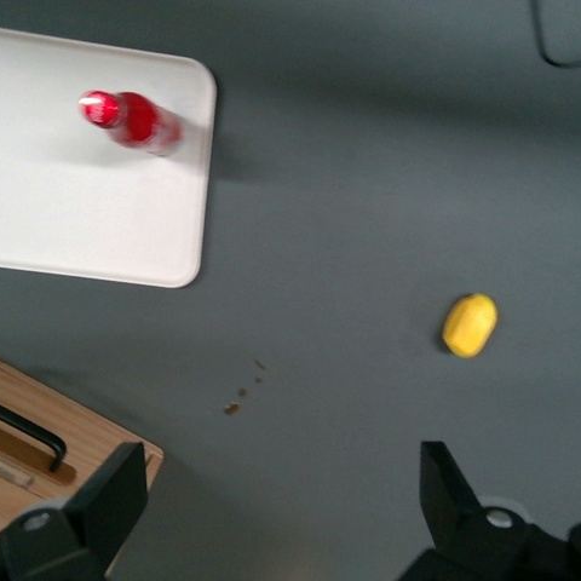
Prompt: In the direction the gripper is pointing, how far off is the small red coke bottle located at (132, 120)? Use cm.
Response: ~27.9cm

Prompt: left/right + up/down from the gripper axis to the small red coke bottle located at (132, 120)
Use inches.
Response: Left: 5.8in; up: 6.7in

